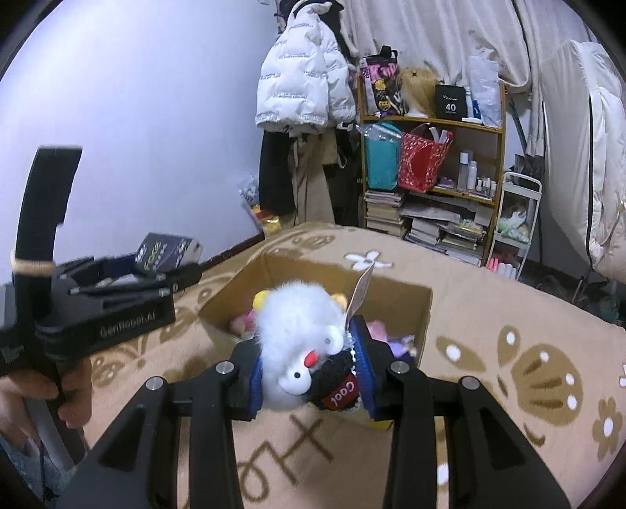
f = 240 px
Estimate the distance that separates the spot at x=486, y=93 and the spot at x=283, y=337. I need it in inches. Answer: 45.5 in
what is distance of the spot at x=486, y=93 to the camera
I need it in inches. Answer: 24.4 in
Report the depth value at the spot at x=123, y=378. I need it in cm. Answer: 27.6 cm
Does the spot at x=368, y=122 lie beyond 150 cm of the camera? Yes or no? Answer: No
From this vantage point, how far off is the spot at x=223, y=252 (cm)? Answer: 137.9 cm
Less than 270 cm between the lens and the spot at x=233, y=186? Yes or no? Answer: Yes
